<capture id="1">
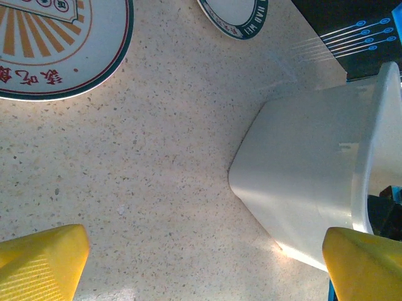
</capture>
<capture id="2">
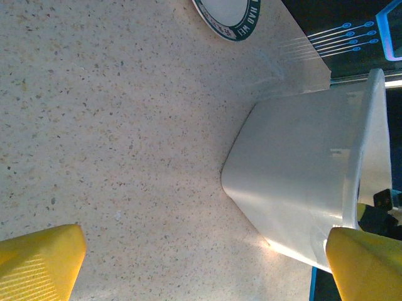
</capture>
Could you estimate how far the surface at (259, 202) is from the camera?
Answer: Somewhere near 0.324 m.
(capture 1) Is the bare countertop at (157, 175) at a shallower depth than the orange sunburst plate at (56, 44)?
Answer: nope
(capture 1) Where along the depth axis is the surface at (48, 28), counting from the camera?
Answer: Depth: 0.195 m.
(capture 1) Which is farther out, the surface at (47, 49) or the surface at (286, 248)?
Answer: The surface at (286, 248) lies farther out.
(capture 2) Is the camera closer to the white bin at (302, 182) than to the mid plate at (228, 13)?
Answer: yep
